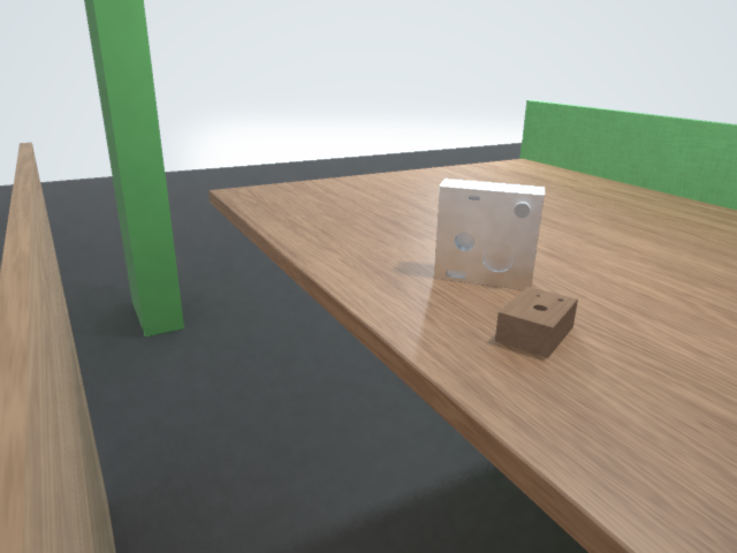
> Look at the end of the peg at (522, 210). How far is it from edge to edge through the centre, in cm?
2
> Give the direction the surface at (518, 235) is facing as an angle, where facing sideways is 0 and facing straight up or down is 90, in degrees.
0
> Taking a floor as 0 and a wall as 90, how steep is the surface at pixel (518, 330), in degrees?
90
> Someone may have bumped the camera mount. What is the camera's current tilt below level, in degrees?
22
